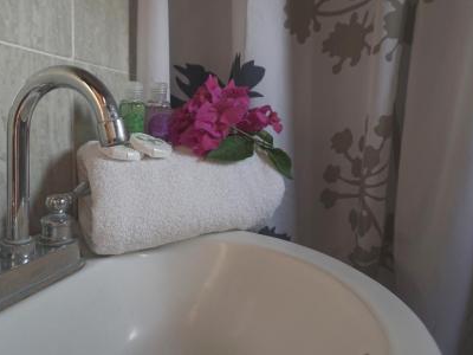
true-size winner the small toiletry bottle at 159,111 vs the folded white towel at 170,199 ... folded white towel
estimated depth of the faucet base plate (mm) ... 319
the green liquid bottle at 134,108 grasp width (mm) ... 29
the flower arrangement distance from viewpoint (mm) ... 455
